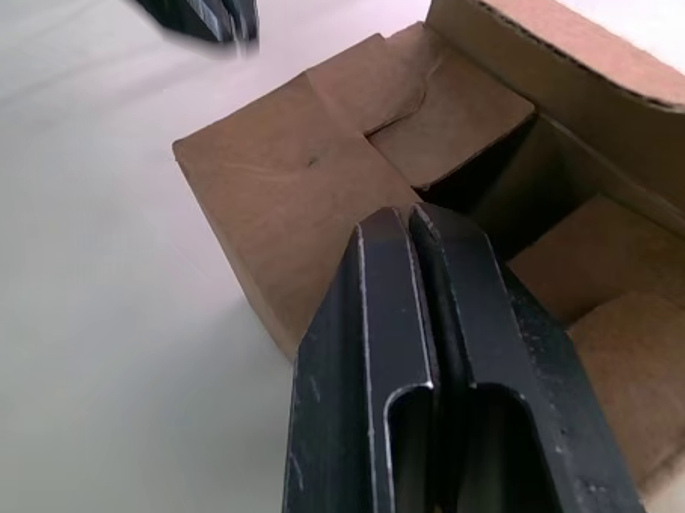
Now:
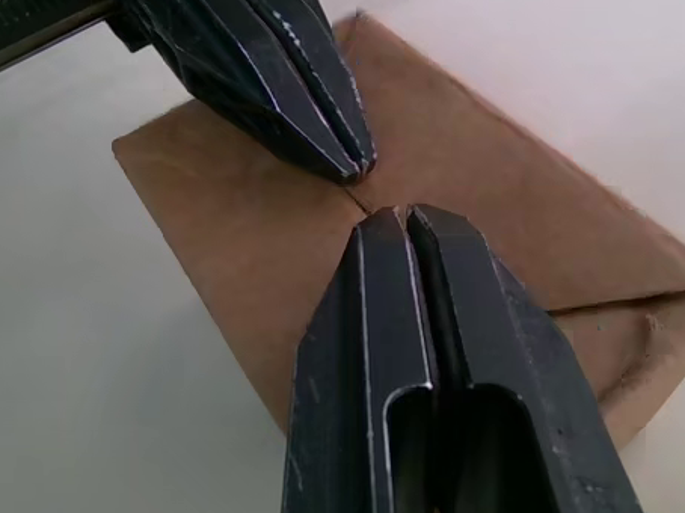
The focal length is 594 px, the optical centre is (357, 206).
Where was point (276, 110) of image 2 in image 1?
moved
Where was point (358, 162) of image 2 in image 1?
moved
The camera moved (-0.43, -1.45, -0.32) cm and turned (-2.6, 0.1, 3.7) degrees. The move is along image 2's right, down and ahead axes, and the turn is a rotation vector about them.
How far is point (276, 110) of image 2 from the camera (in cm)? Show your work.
Match in image 1: it moved, so can't triangulate
Estimated depth ≈ 11.7 cm
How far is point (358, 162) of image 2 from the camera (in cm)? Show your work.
Match in image 1: it moved, so can't triangulate
Estimated depth ≈ 11.9 cm
